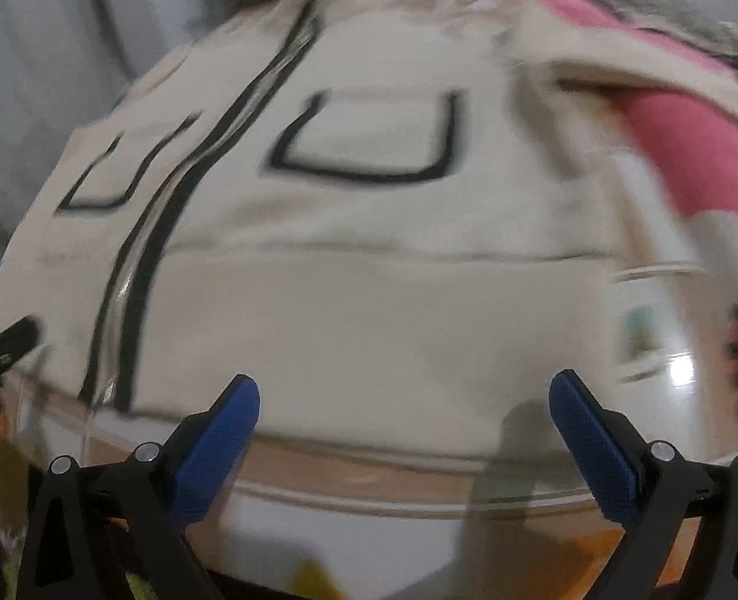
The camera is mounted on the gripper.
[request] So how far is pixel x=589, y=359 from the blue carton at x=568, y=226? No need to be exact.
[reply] not in view
[request] Could you tell me how far apart pixel x=371, y=376 and pixel x=555, y=530 really are? No need to be exact.
[reply] ~10 cm
